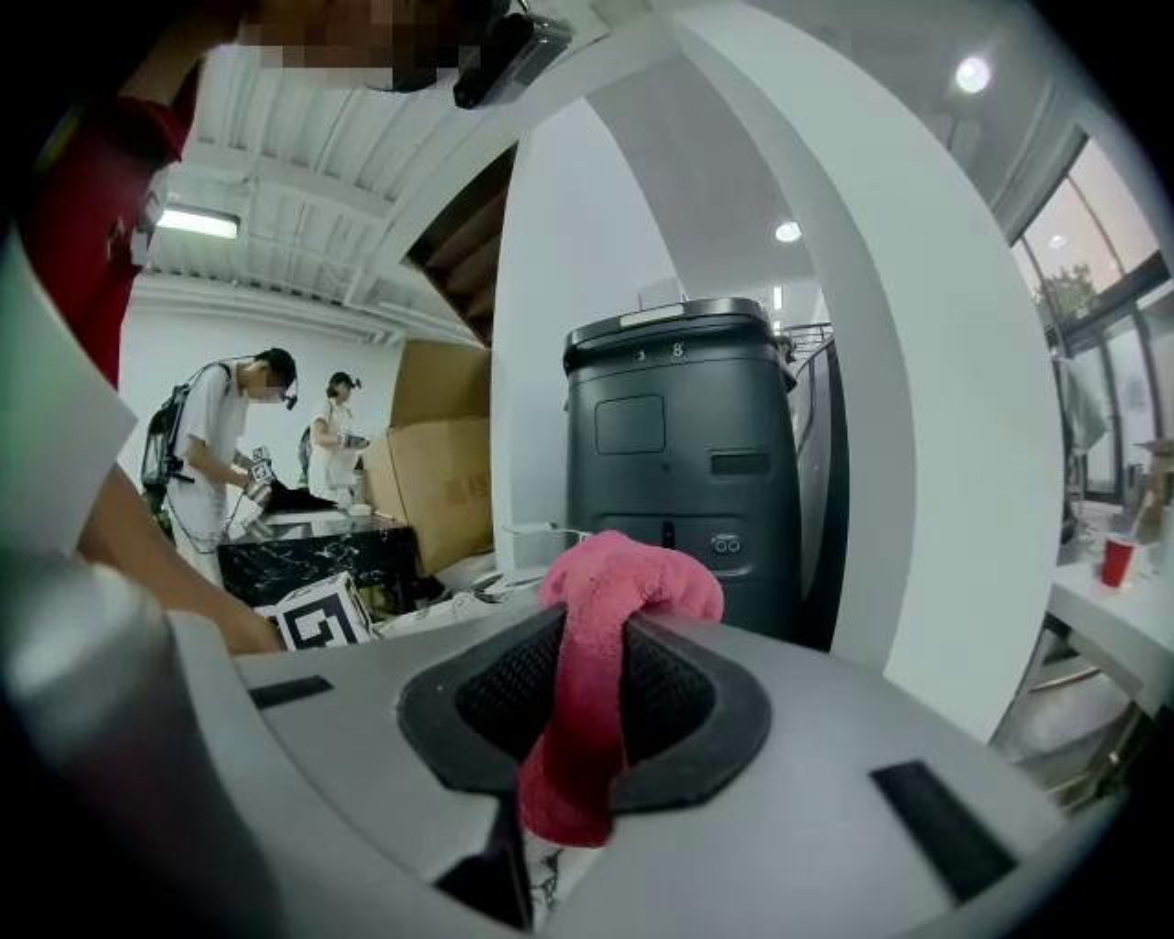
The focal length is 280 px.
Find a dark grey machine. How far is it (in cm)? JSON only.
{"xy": [685, 459], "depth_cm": 53.4}
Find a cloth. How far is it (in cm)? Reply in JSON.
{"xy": [598, 642], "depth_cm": 9.5}
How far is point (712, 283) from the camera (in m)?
4.005
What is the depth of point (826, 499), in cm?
60.4
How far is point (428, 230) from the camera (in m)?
1.507
